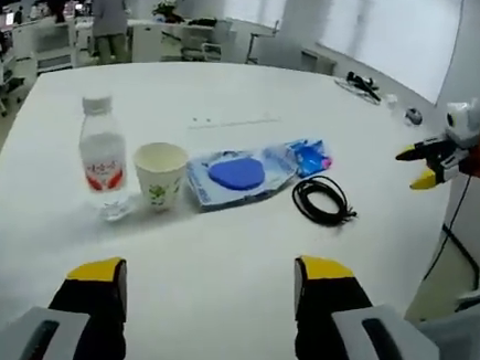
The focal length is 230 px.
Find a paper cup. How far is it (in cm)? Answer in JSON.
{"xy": [160, 173], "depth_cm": 28.3}
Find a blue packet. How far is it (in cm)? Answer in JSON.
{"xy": [306, 158], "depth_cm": 49.6}
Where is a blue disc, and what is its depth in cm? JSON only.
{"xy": [236, 173], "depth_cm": 40.9}
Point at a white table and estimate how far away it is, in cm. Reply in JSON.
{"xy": [214, 337], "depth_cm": 19.8}
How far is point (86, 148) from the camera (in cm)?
22.6
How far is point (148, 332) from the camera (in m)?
0.190
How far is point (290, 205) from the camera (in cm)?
38.3
